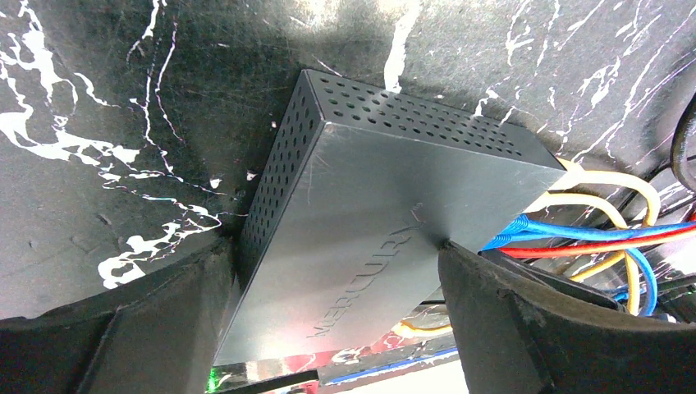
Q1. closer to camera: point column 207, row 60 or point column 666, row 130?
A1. Point column 207, row 60

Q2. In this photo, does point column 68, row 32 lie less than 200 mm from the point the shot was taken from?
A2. Yep

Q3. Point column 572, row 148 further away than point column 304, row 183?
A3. Yep

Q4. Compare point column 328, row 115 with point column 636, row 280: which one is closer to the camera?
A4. Point column 328, row 115

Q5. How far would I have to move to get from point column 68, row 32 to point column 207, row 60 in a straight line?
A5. 29 mm

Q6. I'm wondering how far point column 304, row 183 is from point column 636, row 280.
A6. 300 mm

